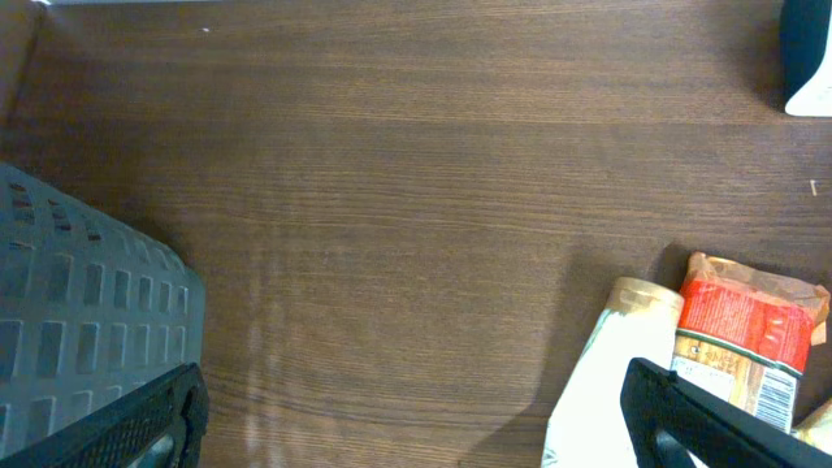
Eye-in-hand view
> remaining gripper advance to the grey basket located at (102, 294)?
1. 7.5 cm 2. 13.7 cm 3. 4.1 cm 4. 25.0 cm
2
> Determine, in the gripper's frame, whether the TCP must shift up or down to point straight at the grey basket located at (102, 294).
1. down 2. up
1
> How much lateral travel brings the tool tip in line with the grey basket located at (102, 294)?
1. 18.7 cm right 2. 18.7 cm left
2
